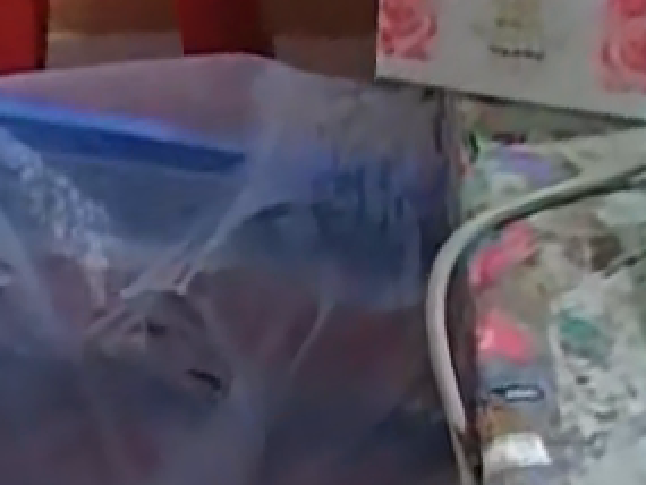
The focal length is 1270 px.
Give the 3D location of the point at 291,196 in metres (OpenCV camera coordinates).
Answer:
(-0.020, -0.030, 0.809)

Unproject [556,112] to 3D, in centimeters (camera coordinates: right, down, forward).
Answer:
(9.9, -5.5, 53.2)

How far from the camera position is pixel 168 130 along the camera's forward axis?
92.8 centimetres

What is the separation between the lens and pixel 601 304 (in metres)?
0.467

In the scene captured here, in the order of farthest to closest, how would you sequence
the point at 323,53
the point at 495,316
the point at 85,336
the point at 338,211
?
1. the point at 323,53
2. the point at 85,336
3. the point at 338,211
4. the point at 495,316

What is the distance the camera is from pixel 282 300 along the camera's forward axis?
88.2 cm

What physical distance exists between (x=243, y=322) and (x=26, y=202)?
0.579 feet

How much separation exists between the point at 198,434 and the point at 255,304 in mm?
145

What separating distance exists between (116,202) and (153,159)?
44 mm

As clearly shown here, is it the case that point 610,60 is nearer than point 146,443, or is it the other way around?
point 610,60

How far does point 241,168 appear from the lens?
878 mm

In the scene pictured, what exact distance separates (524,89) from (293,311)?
1.271 ft

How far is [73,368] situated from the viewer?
0.932m

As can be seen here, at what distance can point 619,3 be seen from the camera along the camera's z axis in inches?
19.16

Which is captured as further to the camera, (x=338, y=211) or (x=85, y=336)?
(x=85, y=336)

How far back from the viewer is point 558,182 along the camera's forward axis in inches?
20.30

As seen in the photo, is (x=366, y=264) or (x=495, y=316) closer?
(x=495, y=316)

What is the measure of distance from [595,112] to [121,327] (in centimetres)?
46.5

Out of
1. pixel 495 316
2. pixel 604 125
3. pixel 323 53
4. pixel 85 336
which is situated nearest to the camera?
pixel 495 316

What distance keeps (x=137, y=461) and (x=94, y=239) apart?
18.3 cm

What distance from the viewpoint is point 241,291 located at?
87.1 cm

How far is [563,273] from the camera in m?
0.482

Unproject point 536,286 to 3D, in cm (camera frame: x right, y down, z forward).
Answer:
(8.1, 1.7, 47.6)
